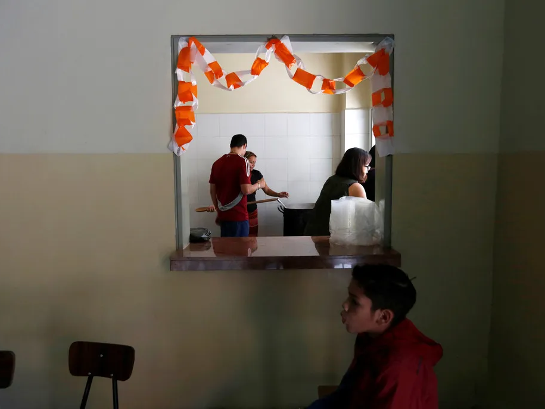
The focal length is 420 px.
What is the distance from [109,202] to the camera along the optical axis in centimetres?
188

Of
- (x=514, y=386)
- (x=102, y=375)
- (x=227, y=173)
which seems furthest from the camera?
(x=227, y=173)

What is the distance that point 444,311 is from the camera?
196cm

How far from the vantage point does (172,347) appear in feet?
6.44

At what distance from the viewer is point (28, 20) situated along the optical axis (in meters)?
1.80

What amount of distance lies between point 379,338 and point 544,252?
0.80 metres

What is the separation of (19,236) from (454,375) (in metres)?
2.12

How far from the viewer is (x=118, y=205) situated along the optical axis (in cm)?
188

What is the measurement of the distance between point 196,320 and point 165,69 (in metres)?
1.14

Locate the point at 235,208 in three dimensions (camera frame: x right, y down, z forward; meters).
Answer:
(-0.27, 0.03, 3.02)

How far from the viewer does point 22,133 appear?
6.05 feet

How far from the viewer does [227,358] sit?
6.50ft

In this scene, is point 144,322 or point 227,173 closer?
point 144,322

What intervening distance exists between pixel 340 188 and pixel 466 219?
681mm

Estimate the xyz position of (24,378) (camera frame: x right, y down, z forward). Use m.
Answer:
(-1.17, 0.82, 1.96)

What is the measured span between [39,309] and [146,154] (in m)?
0.88

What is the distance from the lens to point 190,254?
182 cm

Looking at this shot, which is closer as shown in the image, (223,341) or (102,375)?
(102,375)

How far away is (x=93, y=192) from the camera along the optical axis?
1.88 m

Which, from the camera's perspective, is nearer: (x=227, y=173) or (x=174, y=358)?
(x=174, y=358)

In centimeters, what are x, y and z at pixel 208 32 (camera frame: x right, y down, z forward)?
(-28, -74, 181)

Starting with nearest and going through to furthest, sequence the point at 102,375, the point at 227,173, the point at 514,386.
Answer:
1. the point at 102,375
2. the point at 514,386
3. the point at 227,173

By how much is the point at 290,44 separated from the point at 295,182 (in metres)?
2.47
